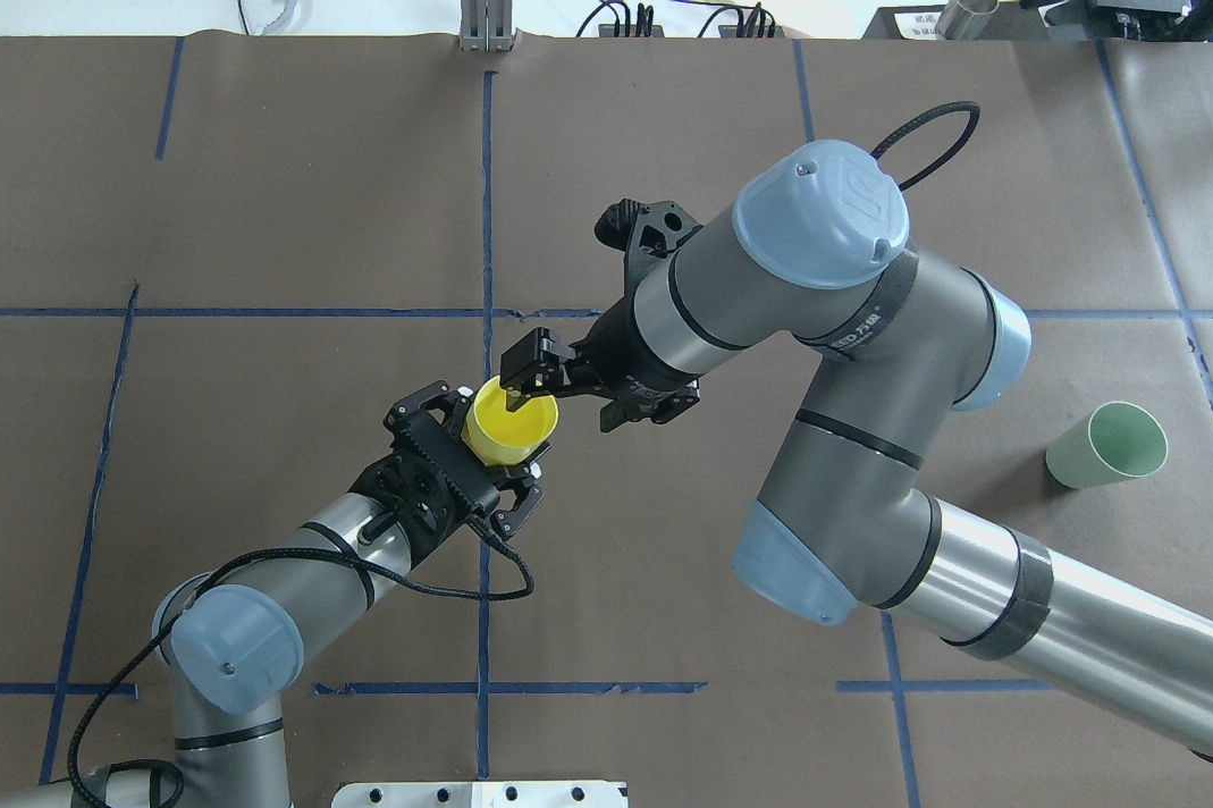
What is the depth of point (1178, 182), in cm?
97.1
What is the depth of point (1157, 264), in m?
0.930
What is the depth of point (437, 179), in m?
0.963
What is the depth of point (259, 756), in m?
0.555
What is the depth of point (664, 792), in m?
0.725
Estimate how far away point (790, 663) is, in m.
0.766
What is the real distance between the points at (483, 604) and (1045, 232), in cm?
78.9
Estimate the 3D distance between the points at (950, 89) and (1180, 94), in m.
0.298
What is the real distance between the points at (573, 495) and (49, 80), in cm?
85.1
